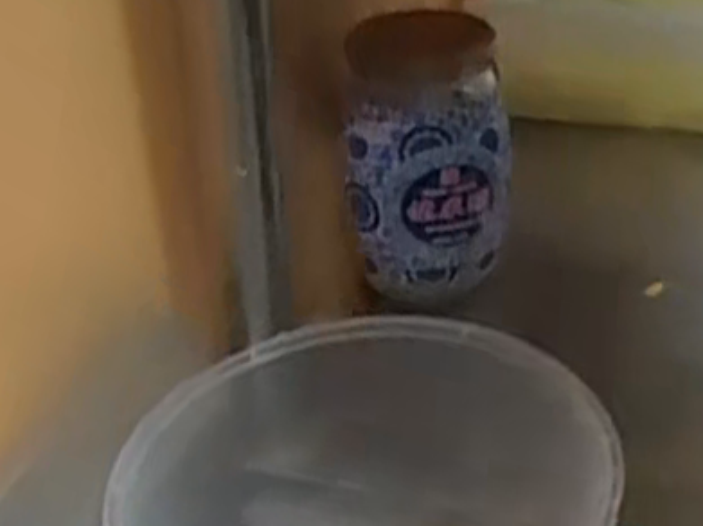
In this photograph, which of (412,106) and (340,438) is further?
(412,106)

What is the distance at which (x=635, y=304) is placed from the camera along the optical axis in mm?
762

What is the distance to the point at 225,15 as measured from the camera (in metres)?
0.492

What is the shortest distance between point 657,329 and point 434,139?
0.189 m

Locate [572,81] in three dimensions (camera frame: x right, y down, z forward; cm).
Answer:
(18.6, -15.3, 102.7)

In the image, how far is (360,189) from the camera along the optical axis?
28.49 inches

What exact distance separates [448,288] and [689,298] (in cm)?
14.9

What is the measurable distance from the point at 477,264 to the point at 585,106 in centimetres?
35.3

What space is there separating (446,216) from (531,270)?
90mm

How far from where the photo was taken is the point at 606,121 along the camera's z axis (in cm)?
107.6

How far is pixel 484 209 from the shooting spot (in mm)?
720

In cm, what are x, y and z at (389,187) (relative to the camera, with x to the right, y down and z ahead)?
(2.2, -4.3, 70.7)

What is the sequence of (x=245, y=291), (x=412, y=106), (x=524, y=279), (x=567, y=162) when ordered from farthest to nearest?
(x=567, y=162)
(x=524, y=279)
(x=412, y=106)
(x=245, y=291)

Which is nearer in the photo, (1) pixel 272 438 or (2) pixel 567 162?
(1) pixel 272 438

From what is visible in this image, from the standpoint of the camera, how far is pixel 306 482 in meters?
0.588

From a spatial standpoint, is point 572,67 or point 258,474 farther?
point 572,67

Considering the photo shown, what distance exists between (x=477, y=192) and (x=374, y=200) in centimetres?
6.0

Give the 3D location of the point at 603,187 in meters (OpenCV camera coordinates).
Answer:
(0.190, -0.057, 0.921)

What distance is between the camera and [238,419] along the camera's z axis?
58.0 centimetres

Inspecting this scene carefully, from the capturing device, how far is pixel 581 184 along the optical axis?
924 millimetres

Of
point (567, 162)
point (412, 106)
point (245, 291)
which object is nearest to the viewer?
point (245, 291)

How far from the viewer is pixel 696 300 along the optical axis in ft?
2.467

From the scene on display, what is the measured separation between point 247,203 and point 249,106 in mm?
44
